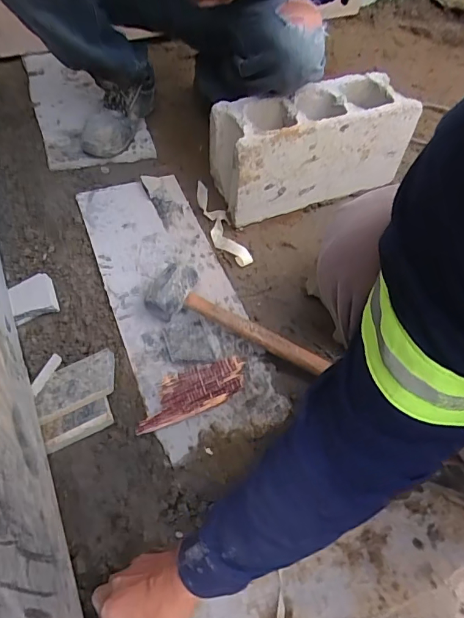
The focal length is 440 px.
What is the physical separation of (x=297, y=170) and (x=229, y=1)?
302 mm

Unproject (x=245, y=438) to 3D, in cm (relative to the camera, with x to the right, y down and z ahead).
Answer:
(2.0, 19.5, 65.9)

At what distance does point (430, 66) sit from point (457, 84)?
12.2cm

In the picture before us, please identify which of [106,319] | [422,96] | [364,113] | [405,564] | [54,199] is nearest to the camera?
[405,564]

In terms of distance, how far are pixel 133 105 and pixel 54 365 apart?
2.174ft

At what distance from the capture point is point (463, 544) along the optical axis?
577 millimetres

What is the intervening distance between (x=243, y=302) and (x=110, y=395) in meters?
0.290

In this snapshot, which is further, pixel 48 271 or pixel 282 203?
pixel 282 203

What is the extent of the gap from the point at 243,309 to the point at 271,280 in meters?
0.106

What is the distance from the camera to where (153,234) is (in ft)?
2.818

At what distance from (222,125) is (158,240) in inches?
10.25

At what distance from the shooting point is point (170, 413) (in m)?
0.652

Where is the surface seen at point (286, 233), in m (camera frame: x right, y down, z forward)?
(0.112, -0.157, 0.919)

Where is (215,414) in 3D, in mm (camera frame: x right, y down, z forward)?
(-26, 161, 669)

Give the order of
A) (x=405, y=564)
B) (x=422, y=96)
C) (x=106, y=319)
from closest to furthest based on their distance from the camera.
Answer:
(x=405, y=564) → (x=106, y=319) → (x=422, y=96)

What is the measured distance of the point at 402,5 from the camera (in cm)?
176.0

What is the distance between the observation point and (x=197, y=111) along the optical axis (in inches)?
47.09

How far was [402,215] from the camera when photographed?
243mm

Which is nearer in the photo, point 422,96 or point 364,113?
point 364,113

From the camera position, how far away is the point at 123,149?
1.021 metres

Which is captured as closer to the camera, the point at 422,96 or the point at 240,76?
the point at 240,76

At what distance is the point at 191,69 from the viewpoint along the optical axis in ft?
4.290

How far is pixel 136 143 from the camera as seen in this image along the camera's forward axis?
1046mm
